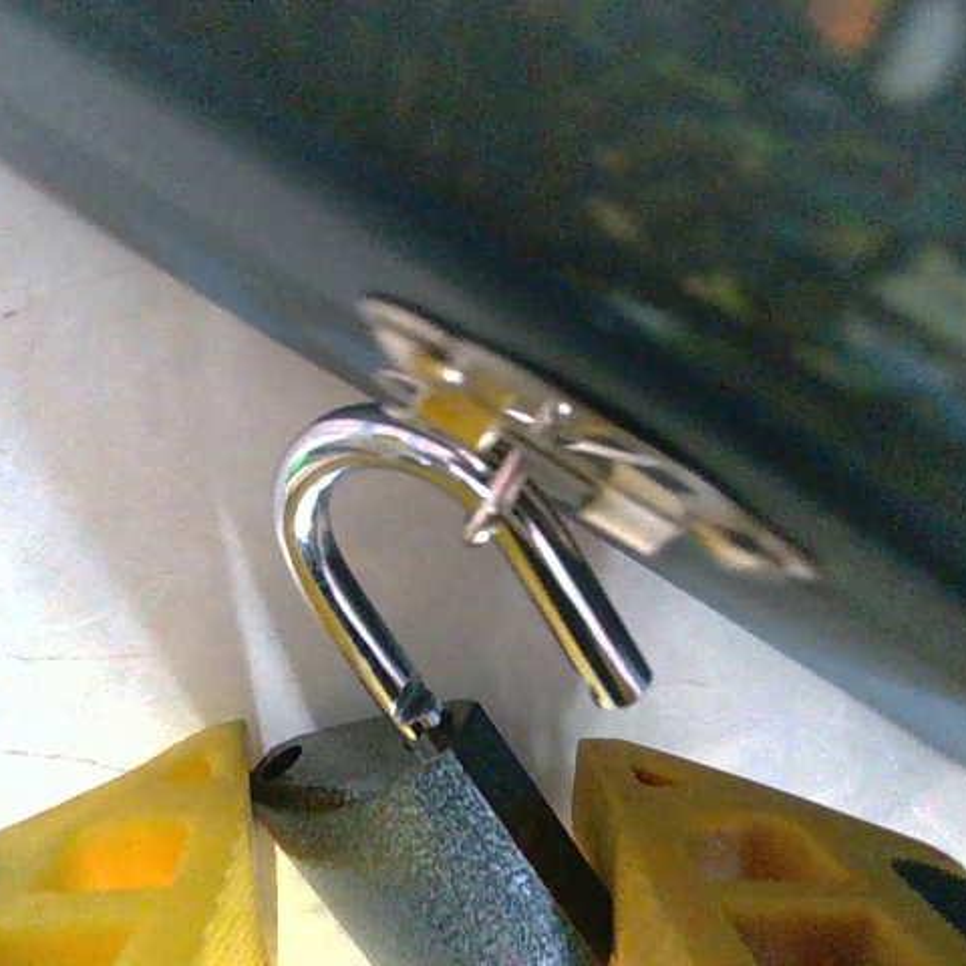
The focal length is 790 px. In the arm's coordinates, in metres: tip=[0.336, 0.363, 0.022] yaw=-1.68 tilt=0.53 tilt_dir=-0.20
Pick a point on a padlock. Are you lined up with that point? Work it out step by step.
Padlock: pixel (415, 824)
Spot straight below the gripper: (433, 783)
Offset right in the picture ≈ -0.002 m
Offset up in the picture ≈ 0.002 m
Picture right, in the arm's axes = (cos(yaw), sin(yaw)) = (cos(-1.68), sin(-1.68)) = (-0.109, -0.994)
Picture up, in the arm's axes = (-sin(yaw), cos(yaw)) = (0.994, -0.109)
Move = offset right × picture right + offset up × picture up = -0.002 × (-0.109, -0.994) + 0.002 × (0.994, -0.109) = (0.002, 0.002) m
New position = tip + move = (0.336, 0.363) + (0.002, 0.002) = (0.338, 0.365) m
Length of the move = √(0.002² + 0.002²) = 0.003 m
Lined up (within 0.02 m)? 0.003 < 0.02, so yes
